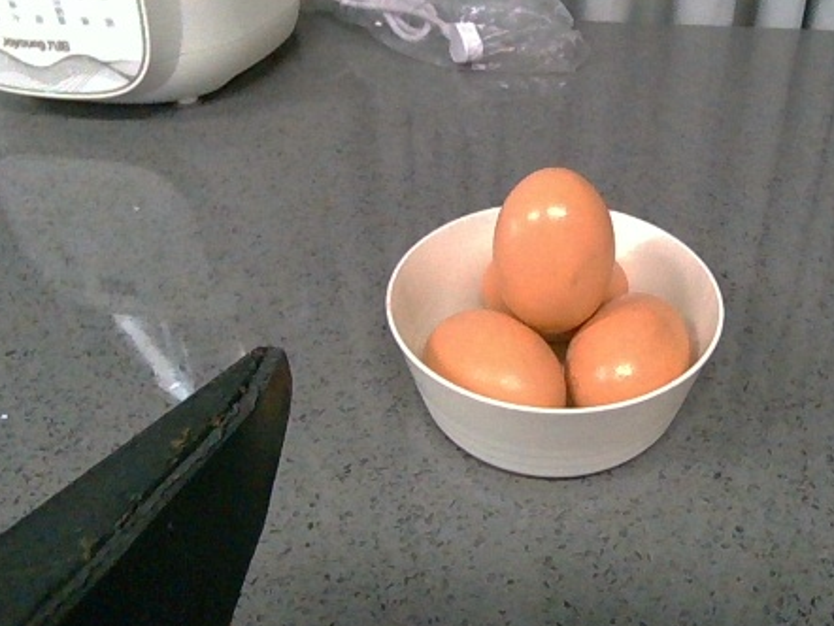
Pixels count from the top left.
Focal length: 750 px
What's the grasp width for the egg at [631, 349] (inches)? 1.8 inches.
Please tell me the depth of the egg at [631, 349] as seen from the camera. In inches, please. 9.8 inches.
